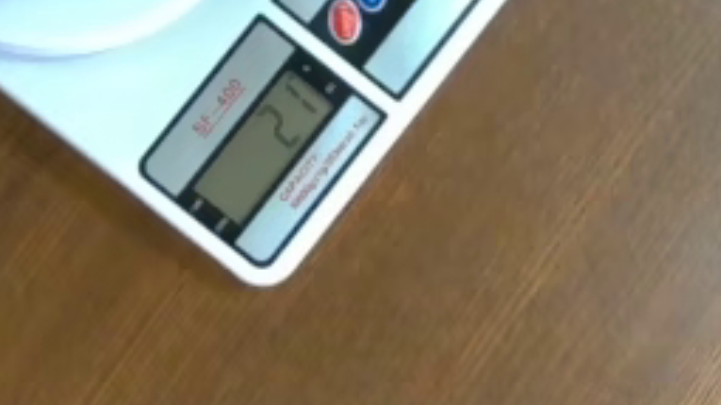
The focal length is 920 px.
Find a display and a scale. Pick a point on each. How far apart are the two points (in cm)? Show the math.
Display: at (272, 140), depth ≈ 31.2 cm
Scale: at (233, 58), depth ≈ 31.1 cm
Difference in the image plane ≈ 3.1 cm
Depth difference = 31.2 - 31.1 = 0.1 cm
Straight-line distance = √(difference in the image plane² + depth difference²) = √(3.1² + 0.1²) = 3.1 cm
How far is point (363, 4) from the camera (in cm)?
31.5
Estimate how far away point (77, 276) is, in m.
0.33
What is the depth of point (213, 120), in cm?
31.0
